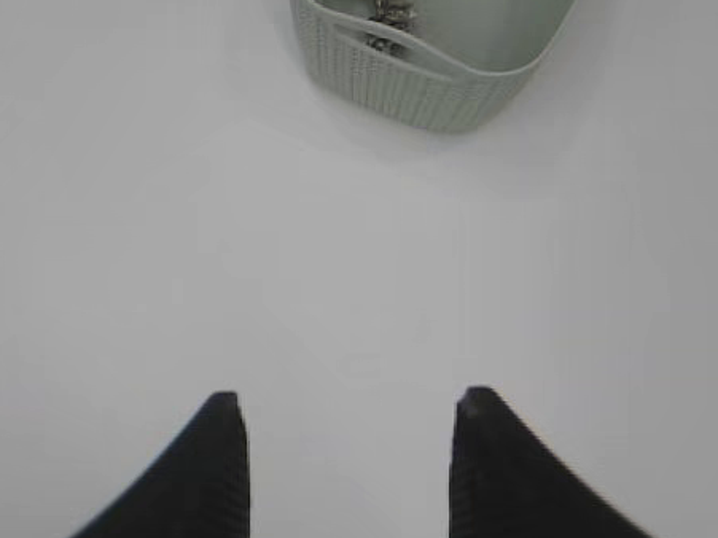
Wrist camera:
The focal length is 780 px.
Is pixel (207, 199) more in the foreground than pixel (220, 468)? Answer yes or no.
No

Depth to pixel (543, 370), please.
Roughly 44.4 centimeters

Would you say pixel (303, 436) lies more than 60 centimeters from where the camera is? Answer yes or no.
No

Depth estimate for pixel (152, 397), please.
Roughly 41.9 centimeters

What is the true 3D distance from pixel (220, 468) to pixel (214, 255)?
Roughly 35.9 centimeters

